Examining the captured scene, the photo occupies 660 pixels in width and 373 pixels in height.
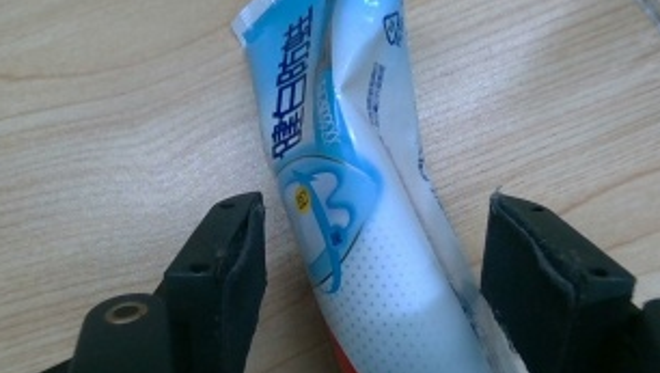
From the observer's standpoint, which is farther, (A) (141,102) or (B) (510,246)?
(A) (141,102)

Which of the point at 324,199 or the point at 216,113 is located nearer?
the point at 324,199

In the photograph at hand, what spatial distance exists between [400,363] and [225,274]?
3.4cm

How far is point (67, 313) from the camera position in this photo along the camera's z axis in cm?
12.1

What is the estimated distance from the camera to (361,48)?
3.78 inches

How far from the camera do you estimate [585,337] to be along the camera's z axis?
69 mm

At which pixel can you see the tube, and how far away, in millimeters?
(359, 212), 86 millimeters

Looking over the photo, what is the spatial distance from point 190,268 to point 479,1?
119mm

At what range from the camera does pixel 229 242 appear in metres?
0.078

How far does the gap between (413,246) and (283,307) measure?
0.159ft

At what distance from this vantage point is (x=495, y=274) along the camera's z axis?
9.2 centimetres

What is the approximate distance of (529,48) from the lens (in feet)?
0.453

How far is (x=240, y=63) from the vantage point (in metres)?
0.138

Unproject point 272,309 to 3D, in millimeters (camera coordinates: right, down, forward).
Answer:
(-15, 32, 120)

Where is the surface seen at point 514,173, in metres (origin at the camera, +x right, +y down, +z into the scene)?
(0.051, -0.003, 0.129)

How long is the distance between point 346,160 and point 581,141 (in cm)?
8.0

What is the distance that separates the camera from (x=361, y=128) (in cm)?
9.0
